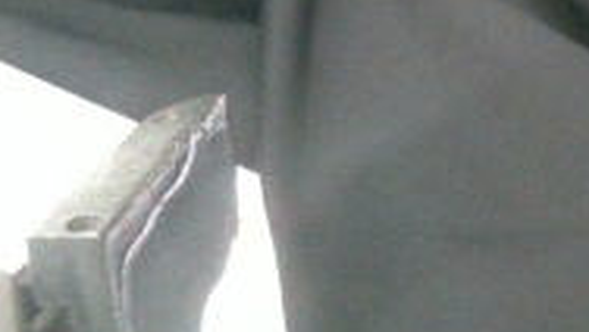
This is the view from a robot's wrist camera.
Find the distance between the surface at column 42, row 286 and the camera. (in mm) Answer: approx. 70mm
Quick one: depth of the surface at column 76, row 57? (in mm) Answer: approx. 164mm
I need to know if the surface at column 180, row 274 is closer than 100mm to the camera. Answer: yes
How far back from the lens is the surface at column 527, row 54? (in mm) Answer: approx. 170mm
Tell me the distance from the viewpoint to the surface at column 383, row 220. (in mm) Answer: approx. 153mm
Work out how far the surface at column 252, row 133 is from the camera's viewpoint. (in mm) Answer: approx. 160mm
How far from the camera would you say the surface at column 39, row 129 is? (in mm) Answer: approx. 157mm
